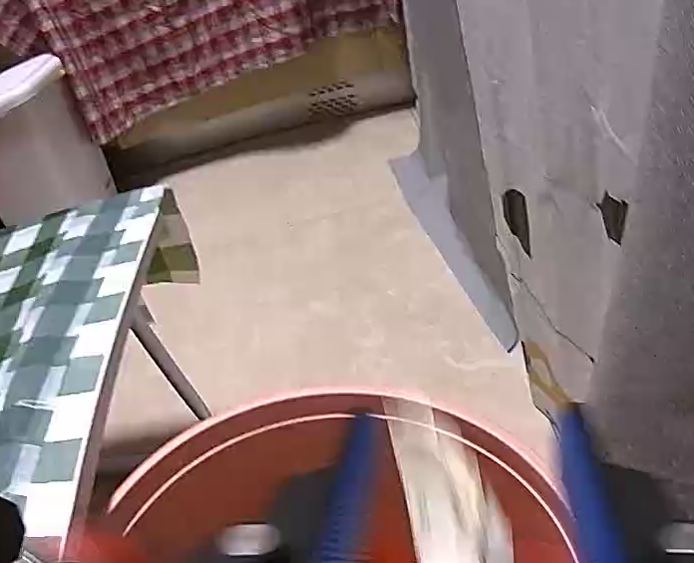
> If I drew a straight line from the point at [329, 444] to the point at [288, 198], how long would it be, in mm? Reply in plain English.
The distance of the point at [329, 444] from the point at [288, 198] is about 768 mm.
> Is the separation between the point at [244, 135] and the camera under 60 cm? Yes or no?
No
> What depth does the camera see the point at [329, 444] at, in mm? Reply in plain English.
The point at [329, 444] has a depth from the camera of 327 mm.
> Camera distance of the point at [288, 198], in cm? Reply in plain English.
The point at [288, 198] appears at a camera distance of 105.4 cm.
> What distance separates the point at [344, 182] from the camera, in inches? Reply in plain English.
Looking through the camera, the point at [344, 182] is about 41.4 in away.
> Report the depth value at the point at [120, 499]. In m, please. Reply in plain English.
From the lens, the point at [120, 499] is about 0.286 m away.
